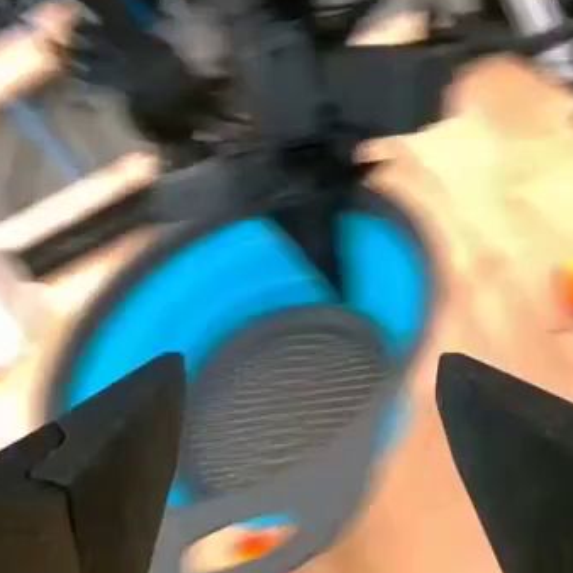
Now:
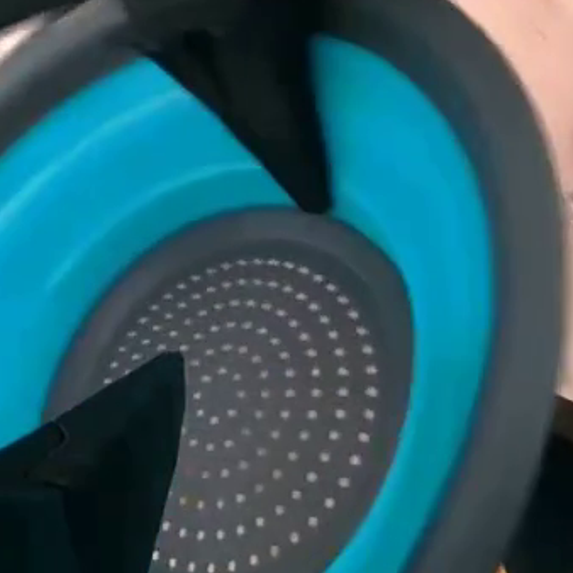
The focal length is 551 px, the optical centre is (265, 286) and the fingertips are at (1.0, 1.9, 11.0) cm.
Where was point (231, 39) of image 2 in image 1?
[305, 210]
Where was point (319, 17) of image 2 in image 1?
[343, 203]
